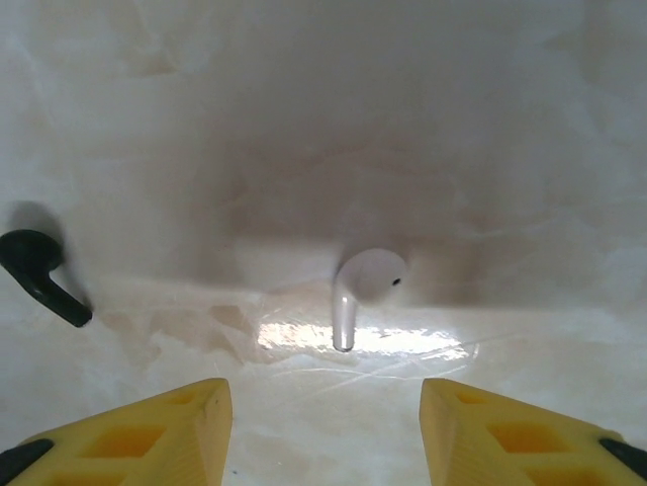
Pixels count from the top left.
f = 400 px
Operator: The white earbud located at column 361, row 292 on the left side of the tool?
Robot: no
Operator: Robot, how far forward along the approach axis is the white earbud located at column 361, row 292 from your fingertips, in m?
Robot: 0.027 meters
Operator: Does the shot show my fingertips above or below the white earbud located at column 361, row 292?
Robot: below
